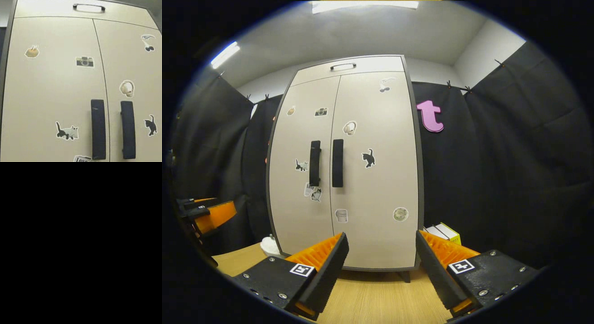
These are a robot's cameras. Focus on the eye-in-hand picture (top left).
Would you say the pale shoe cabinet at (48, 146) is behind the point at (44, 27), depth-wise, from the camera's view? No.
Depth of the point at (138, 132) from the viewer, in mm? 405 millimeters.
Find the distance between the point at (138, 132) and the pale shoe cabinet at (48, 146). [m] 0.220 meters.
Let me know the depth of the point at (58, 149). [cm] 35.5 centimeters.
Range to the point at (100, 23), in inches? 22.3 inches.
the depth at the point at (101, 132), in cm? 35.9 centimeters.
